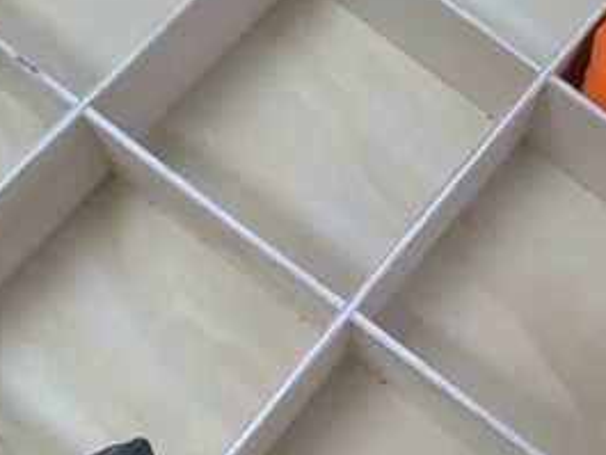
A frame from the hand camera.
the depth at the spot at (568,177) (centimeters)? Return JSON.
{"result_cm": 38.0}

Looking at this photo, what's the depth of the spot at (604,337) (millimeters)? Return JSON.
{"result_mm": 356}

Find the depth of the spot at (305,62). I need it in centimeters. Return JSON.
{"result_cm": 40.0}

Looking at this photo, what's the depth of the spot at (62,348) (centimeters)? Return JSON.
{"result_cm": 36.2}

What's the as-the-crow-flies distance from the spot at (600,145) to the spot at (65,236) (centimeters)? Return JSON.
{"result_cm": 19.5}

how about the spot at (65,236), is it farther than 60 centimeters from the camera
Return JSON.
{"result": false}

